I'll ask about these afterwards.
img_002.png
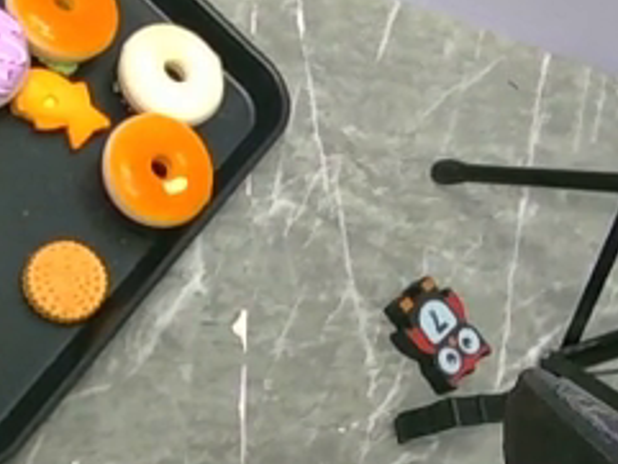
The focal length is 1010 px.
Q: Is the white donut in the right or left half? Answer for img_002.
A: left
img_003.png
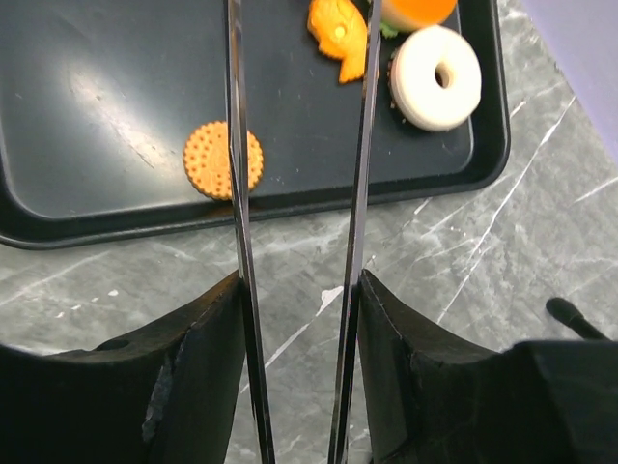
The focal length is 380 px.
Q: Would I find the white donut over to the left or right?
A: right
